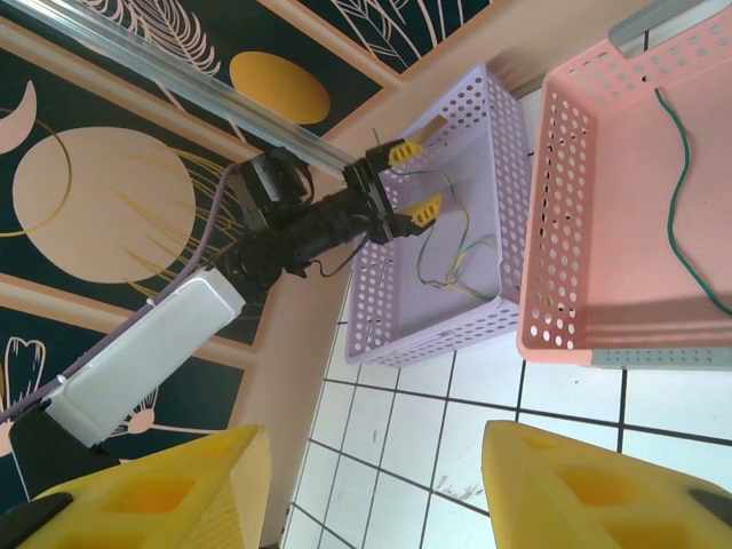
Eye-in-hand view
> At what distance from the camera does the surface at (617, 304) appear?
Around 15.3 inches.
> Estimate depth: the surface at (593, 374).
Around 15.3 inches.
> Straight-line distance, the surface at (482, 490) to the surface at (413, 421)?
Around 5.2 inches.
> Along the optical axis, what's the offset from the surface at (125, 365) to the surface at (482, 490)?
Around 2.3 inches.
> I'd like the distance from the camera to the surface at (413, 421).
Around 21.8 inches.
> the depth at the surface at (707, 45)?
Around 14.7 inches.
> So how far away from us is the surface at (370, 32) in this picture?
Around 23.7 inches.
